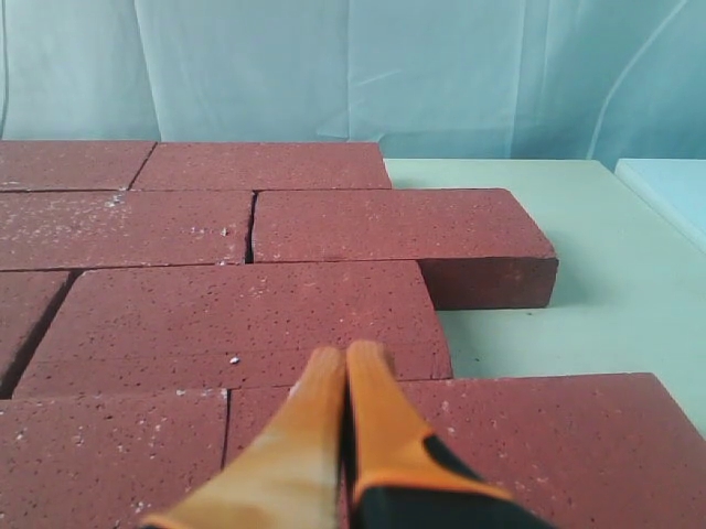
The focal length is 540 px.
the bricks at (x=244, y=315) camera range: 34 cm.
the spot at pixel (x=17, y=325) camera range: 33 cm.
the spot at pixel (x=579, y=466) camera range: 25 cm.
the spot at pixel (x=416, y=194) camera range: 50 cm.
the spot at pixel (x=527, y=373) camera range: 38 cm.
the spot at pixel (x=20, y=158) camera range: 53 cm.
